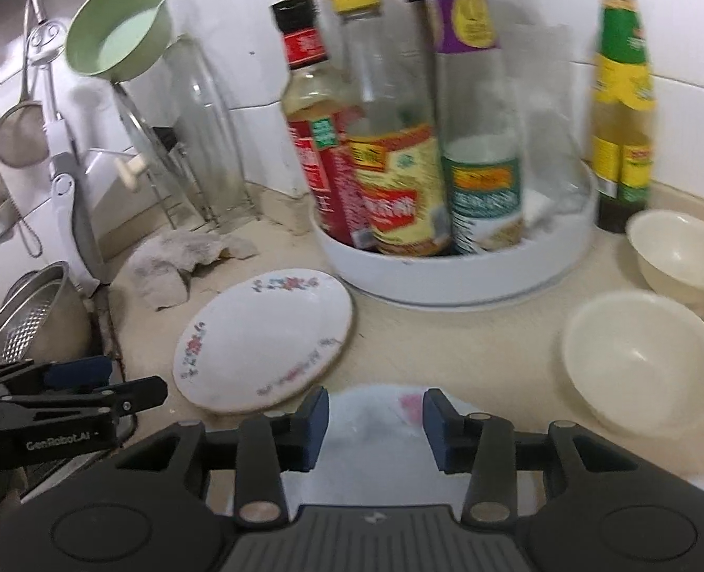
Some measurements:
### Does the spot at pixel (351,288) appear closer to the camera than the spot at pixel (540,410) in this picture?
no

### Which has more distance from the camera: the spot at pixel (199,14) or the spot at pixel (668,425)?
the spot at pixel (199,14)

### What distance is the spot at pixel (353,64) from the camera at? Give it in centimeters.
23.5 cm

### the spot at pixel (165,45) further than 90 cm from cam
no

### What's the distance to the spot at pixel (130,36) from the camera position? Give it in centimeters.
44.1 cm

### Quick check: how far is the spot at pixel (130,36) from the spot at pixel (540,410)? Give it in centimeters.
69.7 cm

